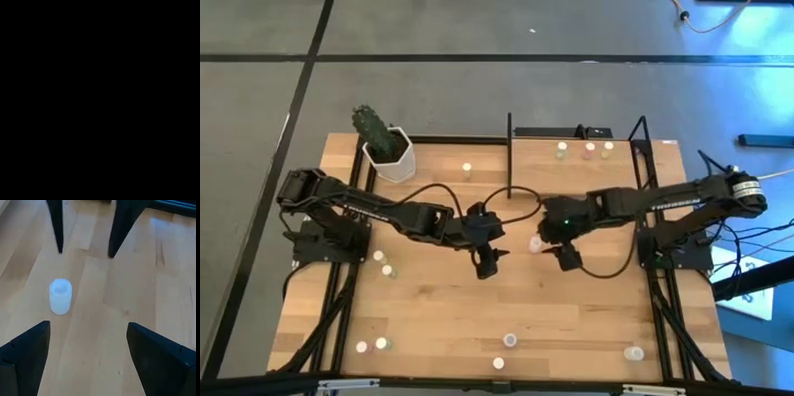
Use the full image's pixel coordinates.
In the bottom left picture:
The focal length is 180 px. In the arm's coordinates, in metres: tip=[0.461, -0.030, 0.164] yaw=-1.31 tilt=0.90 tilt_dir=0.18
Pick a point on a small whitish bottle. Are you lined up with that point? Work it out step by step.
Small whitish bottle: at (60, 297)
Going straight down, the gripper lands at: (69, 373)
Offset right in the image ≈ -0.018 m
Offset up in the image ≈ 0.091 m
Image right, in the arm's axes = (cos(yaw), sin(yaw)) = (cos(-1.31), sin(-1.31)) = (0.258, -0.966)
Image up, in the arm's axes = (-sin(yaw), cos(yaw)) = (0.966, 0.258)
Move = offset right · image right + offset up · image up = -0.018 · (0.258, -0.966) + 0.091 · (0.966, 0.258) = (0.083, 0.041) m
New position = tip + move = (0.461, -0.030) + (0.083, 0.041) = (0.544, 0.011) m
Length of the move = √(0.083² + 0.041²) = 0.093 m
Lined up (within 0.02 m)? 0.093 ≥ 0.02, so no
